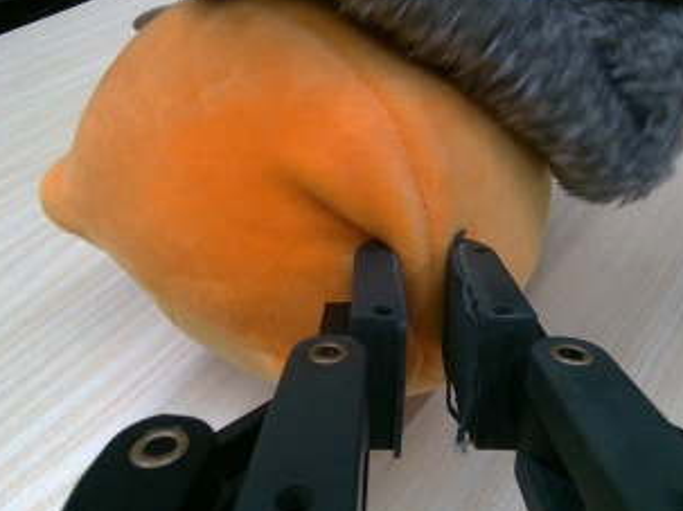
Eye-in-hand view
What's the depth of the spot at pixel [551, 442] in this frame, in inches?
2.6 inches.
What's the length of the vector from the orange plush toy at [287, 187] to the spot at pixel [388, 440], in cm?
4.9 centimetres.
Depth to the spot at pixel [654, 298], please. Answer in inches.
7.0 inches.
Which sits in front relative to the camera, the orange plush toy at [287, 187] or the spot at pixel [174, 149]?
The orange plush toy at [287, 187].
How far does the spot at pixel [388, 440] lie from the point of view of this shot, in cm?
8.1 centimetres.
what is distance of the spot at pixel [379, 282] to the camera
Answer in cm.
8.5 centimetres.
